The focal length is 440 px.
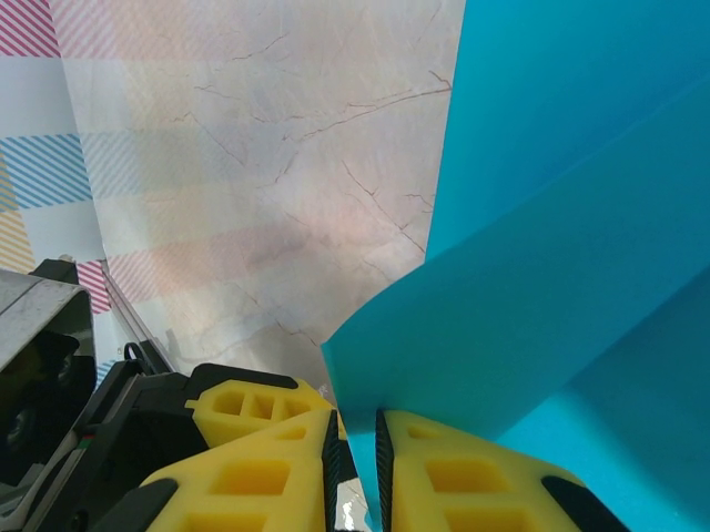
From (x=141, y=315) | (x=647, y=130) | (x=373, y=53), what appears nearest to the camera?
(x=647, y=130)

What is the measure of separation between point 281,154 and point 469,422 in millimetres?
117

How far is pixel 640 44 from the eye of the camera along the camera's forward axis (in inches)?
2.69

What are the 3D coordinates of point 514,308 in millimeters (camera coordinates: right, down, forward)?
(28, 7, 74)

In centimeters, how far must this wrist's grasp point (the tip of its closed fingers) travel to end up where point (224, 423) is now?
6.8

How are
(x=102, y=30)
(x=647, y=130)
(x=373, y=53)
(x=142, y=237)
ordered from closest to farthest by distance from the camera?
(x=647, y=130) → (x=373, y=53) → (x=102, y=30) → (x=142, y=237)

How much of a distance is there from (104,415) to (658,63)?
181mm

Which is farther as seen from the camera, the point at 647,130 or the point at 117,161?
the point at 117,161

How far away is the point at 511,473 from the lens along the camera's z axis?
0.063 meters

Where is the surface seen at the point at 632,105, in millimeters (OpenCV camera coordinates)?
(47, -27, 71)

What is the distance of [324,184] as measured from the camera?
14.7 centimetres

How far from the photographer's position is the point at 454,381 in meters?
0.082

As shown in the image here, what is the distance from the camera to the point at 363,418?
0.091 metres

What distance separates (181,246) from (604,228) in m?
0.273

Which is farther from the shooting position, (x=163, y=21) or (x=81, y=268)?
(x=81, y=268)

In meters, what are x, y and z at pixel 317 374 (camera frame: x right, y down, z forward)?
(-0.014, 0.045, 0.186)

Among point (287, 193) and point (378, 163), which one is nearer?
point (378, 163)

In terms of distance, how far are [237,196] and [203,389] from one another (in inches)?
3.59

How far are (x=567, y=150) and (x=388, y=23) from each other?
57 mm

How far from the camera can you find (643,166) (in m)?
0.065

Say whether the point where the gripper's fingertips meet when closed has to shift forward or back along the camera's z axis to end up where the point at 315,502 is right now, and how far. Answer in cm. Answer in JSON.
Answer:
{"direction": "back", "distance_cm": 3.1}

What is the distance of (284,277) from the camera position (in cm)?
18.7

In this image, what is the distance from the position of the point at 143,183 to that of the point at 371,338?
305mm

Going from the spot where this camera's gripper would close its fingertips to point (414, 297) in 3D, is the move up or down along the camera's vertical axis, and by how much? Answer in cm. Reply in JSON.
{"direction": "up", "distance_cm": 3.0}

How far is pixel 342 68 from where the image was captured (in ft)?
0.413

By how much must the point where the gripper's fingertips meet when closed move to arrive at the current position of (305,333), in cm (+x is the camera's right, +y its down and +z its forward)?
(-2.0, -0.7, 9.1)

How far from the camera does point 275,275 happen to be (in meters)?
0.192
